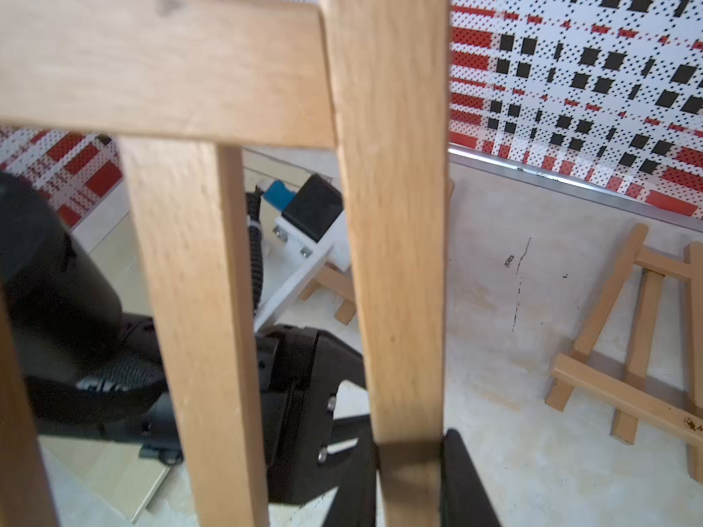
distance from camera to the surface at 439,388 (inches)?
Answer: That's 2.9 in.
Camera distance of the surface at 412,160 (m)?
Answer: Its depth is about 0.057 m.
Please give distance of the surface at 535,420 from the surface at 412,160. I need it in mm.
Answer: My estimate is 423 mm.
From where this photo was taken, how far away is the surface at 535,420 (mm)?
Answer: Maybe 370 mm.
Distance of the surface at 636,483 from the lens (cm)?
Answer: I'd say 32.1 cm.
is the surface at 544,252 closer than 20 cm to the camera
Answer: No
